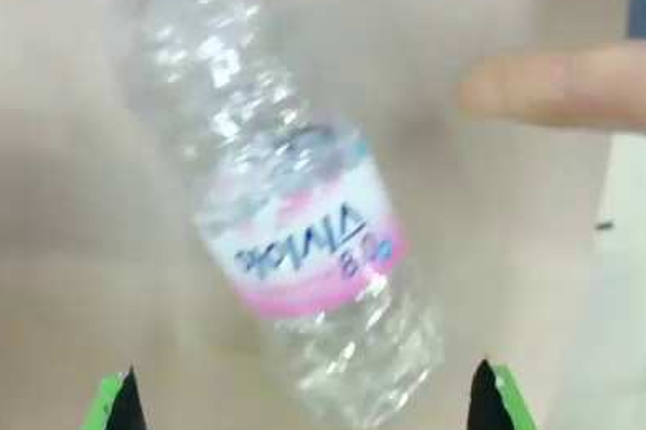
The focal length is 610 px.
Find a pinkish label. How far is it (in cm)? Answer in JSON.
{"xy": [310, 254], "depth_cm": 14.2}
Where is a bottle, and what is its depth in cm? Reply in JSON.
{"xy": [295, 218], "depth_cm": 14.0}
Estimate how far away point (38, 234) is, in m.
0.194
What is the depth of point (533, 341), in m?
0.217
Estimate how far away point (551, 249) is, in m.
0.206
